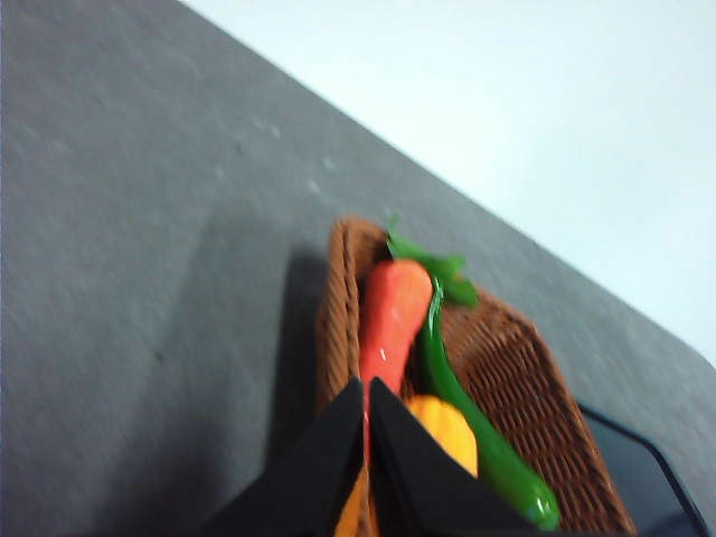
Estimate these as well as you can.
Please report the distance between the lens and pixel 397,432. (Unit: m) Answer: 0.096 meters.
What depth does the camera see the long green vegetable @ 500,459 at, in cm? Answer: 29.1 centimeters.
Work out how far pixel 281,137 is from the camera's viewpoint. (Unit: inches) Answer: 20.8 inches.
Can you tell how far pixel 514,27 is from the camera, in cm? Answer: 67.4 centimeters.
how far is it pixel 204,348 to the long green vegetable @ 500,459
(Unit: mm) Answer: 177 millimeters.
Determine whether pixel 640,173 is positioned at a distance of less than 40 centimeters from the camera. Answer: No.
